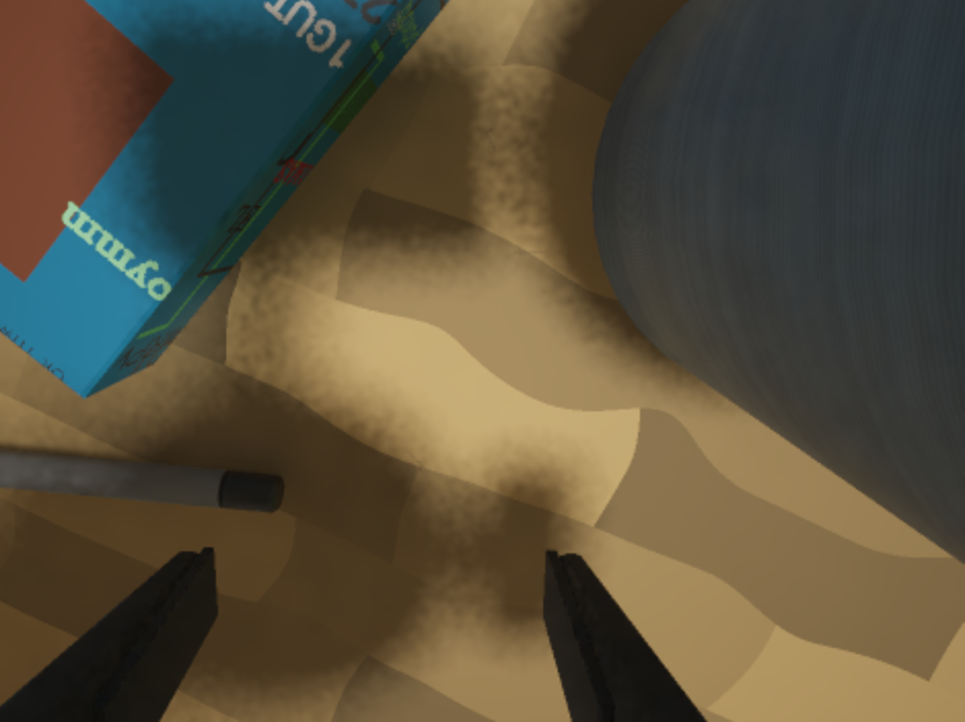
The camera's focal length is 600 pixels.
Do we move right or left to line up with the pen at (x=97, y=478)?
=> left
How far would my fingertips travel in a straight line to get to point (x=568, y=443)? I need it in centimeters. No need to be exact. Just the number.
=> 5
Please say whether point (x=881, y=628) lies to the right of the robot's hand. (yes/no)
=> yes
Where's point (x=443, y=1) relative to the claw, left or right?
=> right
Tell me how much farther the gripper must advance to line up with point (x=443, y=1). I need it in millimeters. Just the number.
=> 14
